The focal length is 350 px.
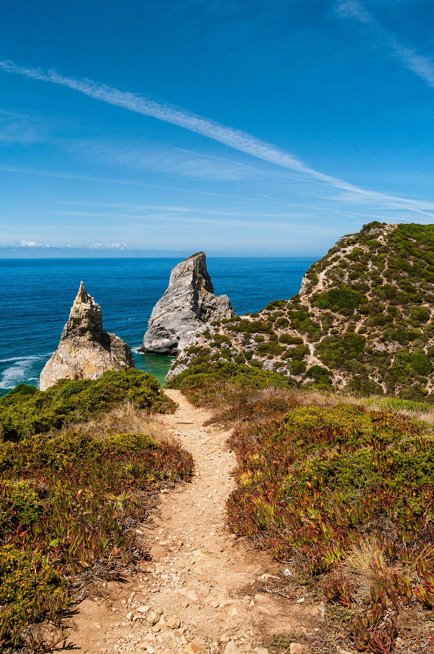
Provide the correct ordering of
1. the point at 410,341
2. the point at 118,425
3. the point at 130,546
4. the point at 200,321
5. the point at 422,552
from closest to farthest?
1. the point at 422,552
2. the point at 130,546
3. the point at 118,425
4. the point at 410,341
5. the point at 200,321

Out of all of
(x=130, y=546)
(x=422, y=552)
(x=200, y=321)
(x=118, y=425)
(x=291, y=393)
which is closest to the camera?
(x=422, y=552)

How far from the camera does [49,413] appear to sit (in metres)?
12.0

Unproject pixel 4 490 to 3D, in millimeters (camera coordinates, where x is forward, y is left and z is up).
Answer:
(6152, 3713, -2864)

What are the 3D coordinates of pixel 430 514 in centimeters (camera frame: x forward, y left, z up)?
(504, -306, -269)

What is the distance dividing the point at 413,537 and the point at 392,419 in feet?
15.4

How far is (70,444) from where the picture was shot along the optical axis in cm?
847

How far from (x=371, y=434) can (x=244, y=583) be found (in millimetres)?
4264

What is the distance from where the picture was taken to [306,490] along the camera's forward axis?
6.13m

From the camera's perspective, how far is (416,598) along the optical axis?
401 centimetres

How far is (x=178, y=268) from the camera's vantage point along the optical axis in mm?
71562

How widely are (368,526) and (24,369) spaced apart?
54.9 meters

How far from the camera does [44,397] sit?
608 inches

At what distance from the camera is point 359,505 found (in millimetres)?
5473

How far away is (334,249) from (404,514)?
168 ft

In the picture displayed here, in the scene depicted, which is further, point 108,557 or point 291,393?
point 291,393

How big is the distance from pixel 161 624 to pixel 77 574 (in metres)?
1.39

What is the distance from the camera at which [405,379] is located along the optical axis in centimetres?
3238

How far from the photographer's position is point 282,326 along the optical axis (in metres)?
41.9

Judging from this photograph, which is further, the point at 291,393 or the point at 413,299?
the point at 413,299

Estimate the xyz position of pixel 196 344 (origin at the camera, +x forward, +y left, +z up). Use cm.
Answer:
(4084, 234, -205)

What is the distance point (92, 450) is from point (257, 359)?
29.6 metres
